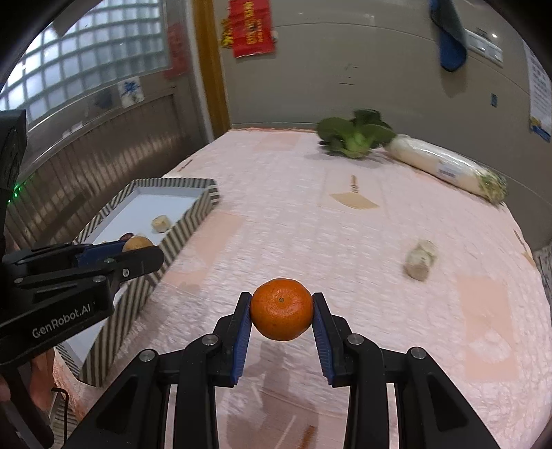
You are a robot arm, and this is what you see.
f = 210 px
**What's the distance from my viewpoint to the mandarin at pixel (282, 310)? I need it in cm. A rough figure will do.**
Maybe 10 cm.

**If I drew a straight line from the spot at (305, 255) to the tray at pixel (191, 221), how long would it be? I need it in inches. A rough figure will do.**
Close to 6 in.

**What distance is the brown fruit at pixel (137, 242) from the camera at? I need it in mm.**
It's 135 mm away.

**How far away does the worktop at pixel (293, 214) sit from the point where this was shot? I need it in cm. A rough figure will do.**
The depth is 29 cm.

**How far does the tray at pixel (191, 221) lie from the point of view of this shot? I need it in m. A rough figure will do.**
Close to 0.27 m.

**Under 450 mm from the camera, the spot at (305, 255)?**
Yes.

